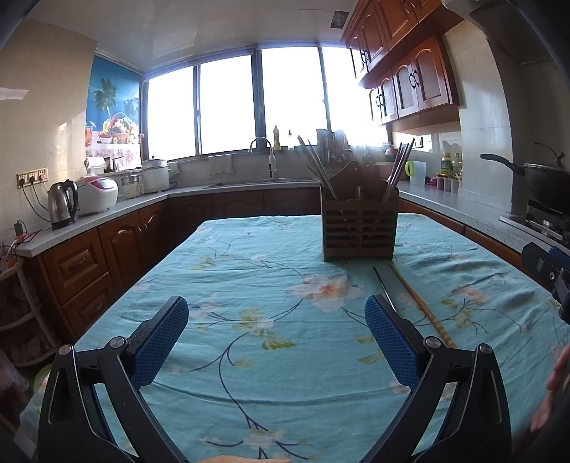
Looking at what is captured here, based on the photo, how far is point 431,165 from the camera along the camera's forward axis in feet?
4.124

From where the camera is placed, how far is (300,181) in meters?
1.408

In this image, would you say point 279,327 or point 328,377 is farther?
point 279,327

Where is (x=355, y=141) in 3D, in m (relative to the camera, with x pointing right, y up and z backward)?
(0.785, 0.894, -1.901)

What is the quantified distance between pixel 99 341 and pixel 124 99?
240.3cm

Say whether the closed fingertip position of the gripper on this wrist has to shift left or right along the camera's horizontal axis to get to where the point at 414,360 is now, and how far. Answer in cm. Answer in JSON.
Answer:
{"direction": "right", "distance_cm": 4.9}

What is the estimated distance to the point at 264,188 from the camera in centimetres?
140.1

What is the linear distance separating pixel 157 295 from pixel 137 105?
2500mm

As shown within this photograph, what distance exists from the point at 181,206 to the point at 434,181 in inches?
69.91

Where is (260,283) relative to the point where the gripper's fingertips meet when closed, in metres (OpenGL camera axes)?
(-0.021, -0.043, -0.209)

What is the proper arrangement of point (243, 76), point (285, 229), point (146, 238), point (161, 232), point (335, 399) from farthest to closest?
1. point (243, 76)
2. point (161, 232)
3. point (146, 238)
4. point (285, 229)
5. point (335, 399)

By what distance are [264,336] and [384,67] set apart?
1.775m

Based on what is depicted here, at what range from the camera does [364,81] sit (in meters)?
1.463

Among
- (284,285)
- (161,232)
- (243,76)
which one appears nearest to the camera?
(284,285)

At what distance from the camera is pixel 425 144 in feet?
4.293

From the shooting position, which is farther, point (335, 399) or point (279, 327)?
point (279, 327)

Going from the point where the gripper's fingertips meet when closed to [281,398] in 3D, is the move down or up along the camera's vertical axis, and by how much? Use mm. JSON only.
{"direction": "down", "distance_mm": 103}

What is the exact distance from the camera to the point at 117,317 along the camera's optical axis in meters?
0.239

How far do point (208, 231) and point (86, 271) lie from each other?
2.200 feet

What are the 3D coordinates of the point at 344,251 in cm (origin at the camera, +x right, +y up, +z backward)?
(13.0, -3.4, -39.4)

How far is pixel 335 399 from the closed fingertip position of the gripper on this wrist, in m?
0.115

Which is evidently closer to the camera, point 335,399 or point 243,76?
point 335,399

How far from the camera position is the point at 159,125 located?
1.973 meters

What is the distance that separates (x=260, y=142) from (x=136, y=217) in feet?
4.059

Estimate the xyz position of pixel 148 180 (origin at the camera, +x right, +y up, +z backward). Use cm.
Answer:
(-108.2, 46.2, -163.0)

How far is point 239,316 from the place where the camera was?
261 millimetres

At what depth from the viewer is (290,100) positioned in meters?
1.856
